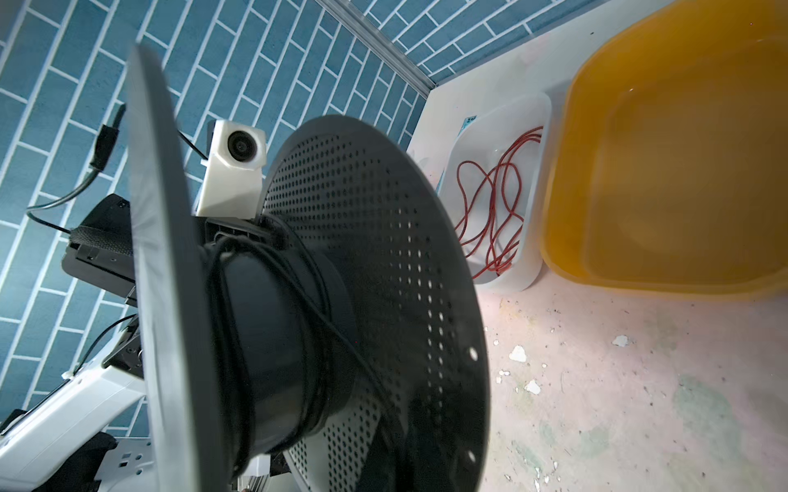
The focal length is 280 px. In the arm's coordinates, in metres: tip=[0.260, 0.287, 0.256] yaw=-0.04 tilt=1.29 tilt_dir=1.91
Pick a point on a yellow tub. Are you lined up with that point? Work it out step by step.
Yellow tub: pixel (666, 202)
Spot straight below the gripper: (639, 447)
Error right in the picture ≈ 0.100 m
Error up in the picture ≈ 0.172 m
Picture right, in the arm's axes = (cos(yaw), sin(yaw)) = (cos(-0.04), sin(-0.04)) = (0.999, -0.040)
Picture up, in the arm's axes = (-sin(yaw), cos(yaw)) = (0.040, 0.999)
Move = error right × picture right + error up × picture up = 0.100 × (0.999, -0.040) + 0.172 × (0.040, 0.999) = (0.107, 0.168) m
Goal = tip + move = (0.260, 0.287) + (0.107, 0.168) = (0.367, 0.455) m
Length of the move = √(0.107² + 0.168²) = 0.199 m
Lined up (within 0.02 m)? 0.199 ≥ 0.02, so no
